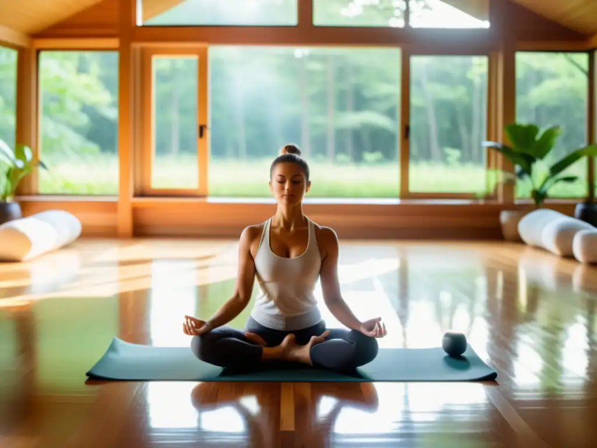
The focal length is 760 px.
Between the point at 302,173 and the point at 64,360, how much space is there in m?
1.14

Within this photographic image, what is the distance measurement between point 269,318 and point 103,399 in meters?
0.64

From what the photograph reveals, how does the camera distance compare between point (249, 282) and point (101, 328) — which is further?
point (101, 328)

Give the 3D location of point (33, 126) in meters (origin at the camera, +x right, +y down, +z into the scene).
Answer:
(-2.69, -0.99, 7.77)

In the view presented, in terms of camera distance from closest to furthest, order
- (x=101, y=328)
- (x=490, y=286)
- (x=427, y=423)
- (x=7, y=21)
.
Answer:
(x=427, y=423) < (x=101, y=328) < (x=490, y=286) < (x=7, y=21)

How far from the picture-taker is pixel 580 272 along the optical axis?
524cm

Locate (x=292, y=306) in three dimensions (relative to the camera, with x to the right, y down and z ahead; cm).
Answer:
(-2, 29, 268)

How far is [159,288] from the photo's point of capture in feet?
14.8

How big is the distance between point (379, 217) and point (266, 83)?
6.30 ft

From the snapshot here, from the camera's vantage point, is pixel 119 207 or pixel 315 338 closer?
pixel 315 338

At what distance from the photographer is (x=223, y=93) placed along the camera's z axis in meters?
8.00

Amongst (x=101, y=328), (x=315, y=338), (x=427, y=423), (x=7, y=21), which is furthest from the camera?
(x=7, y=21)

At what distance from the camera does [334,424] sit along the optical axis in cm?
214

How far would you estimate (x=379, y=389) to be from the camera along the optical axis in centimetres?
249

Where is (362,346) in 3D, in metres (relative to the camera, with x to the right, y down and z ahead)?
(0.22, 0.41, 2.57)

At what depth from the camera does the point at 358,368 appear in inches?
108

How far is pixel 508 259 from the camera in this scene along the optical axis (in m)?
5.95

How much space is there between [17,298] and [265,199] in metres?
3.93

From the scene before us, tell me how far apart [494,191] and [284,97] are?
2.39 metres

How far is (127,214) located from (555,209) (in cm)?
420

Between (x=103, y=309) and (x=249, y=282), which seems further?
(x=103, y=309)

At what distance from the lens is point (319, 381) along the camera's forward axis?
8.36 feet

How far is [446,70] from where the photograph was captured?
25.5ft
